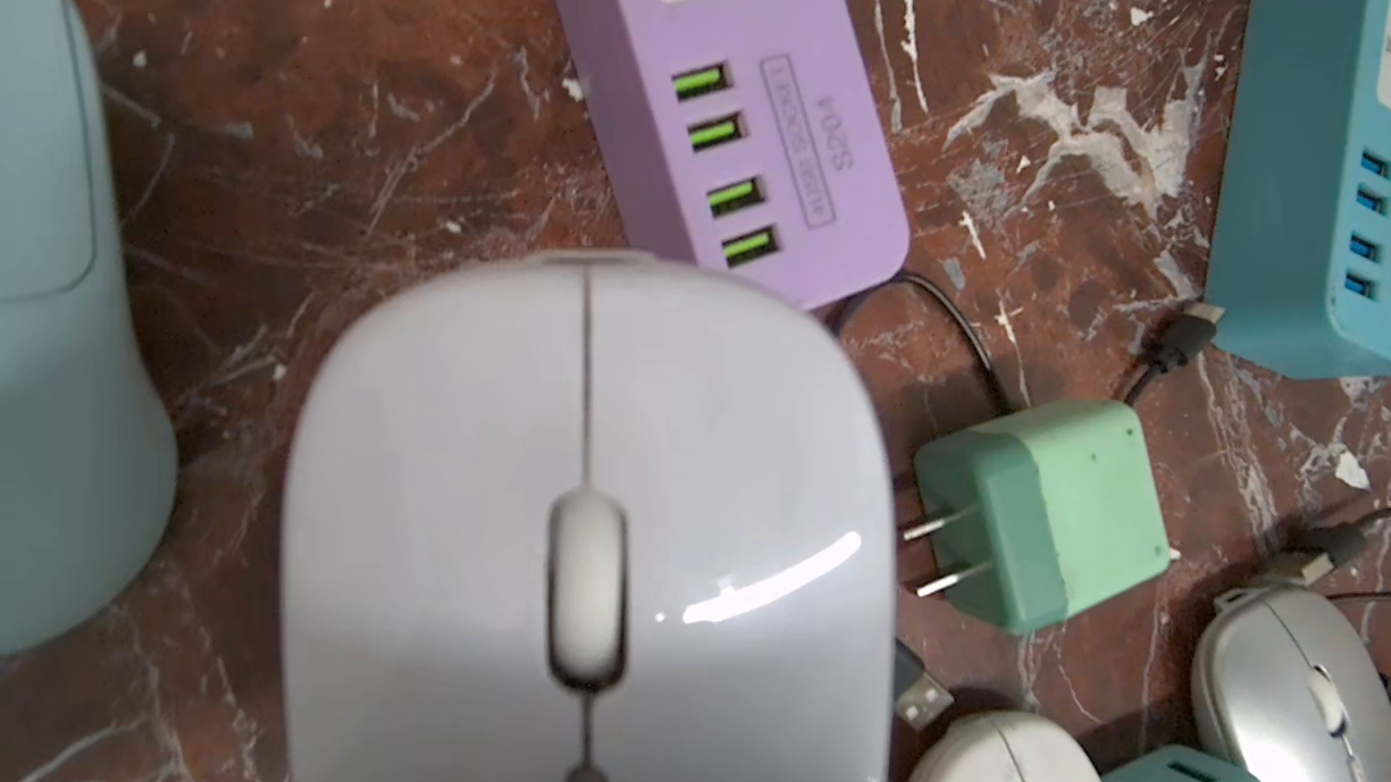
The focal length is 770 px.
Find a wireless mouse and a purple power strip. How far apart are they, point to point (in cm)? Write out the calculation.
Wireless mouse: pixel (587, 526), depth ≈ 6.2 cm
Purple power strip: pixel (814, 233), depth ≈ 15.4 cm
Gap in the image plane ≈ 5.9 cm
Depth gap = 15.4 − 6.2 = 9.2 cm
Distance = √(gap in the image plane² + depth gap²) = √(5.9² + 9.2²) = 10.9 cm
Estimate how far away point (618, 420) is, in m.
0.063
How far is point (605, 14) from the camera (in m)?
0.150
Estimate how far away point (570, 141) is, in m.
0.172
